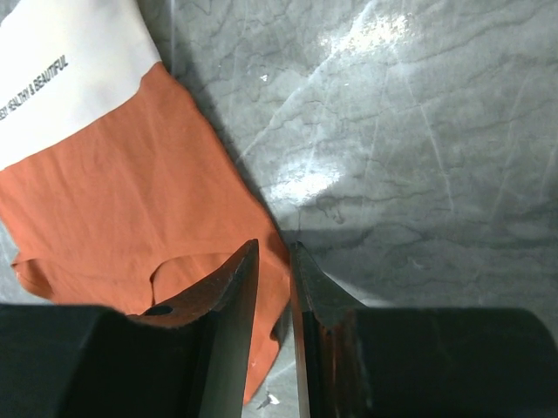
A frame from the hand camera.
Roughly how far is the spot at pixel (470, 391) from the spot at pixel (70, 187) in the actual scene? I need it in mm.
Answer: approx 272 mm
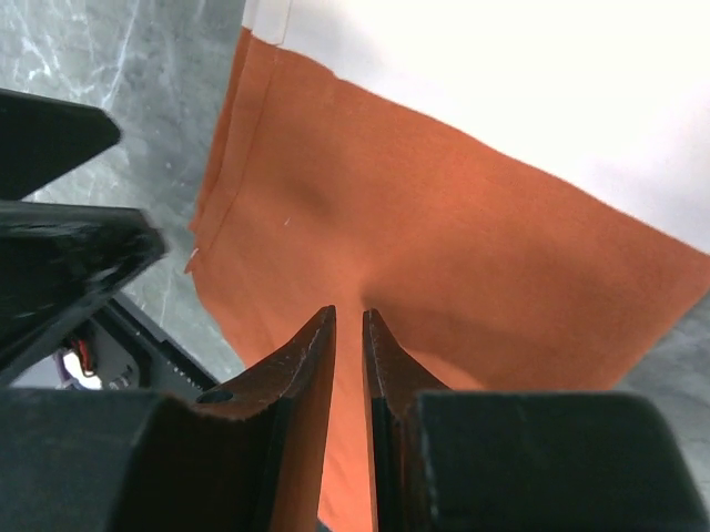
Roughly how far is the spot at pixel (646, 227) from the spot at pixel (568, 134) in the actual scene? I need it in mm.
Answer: approx 31 mm
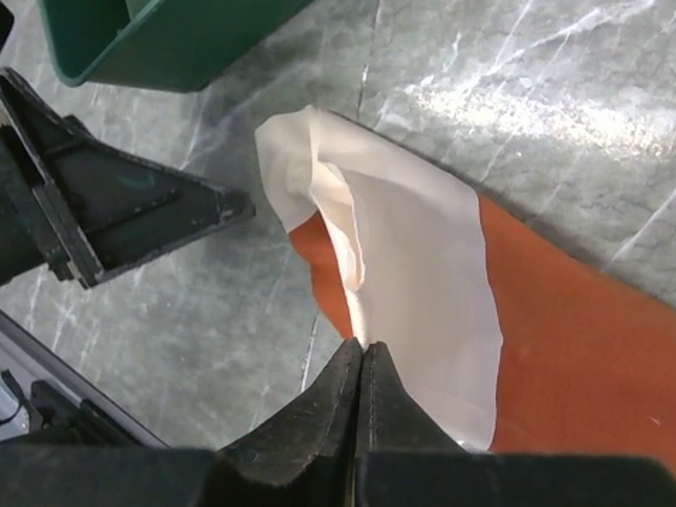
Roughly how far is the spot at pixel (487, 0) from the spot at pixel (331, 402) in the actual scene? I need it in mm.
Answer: approx 238 mm
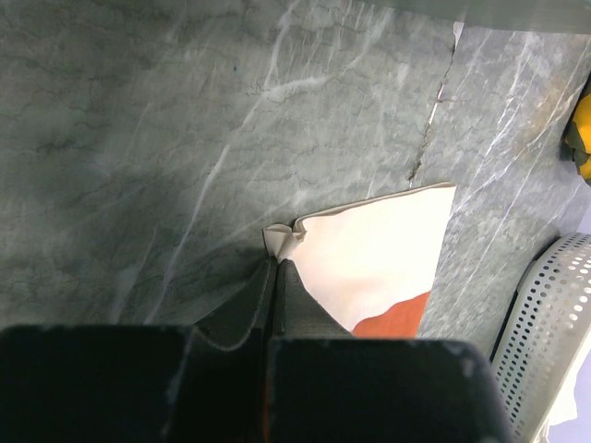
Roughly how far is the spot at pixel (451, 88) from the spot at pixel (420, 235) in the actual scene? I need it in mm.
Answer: approx 88 mm
